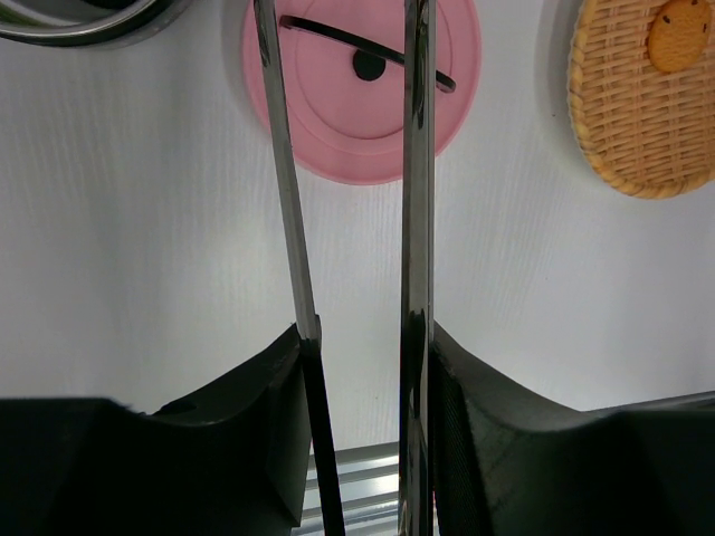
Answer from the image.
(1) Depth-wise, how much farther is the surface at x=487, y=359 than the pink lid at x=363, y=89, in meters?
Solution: 0.113 metres
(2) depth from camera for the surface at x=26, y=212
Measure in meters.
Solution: 0.209 metres
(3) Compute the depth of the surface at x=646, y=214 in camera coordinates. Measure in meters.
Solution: 0.321 metres
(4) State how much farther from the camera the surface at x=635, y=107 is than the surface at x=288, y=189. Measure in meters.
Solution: 0.036 metres
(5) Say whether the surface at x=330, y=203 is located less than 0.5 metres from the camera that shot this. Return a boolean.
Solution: true
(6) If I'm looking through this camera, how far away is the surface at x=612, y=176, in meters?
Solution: 0.270 metres
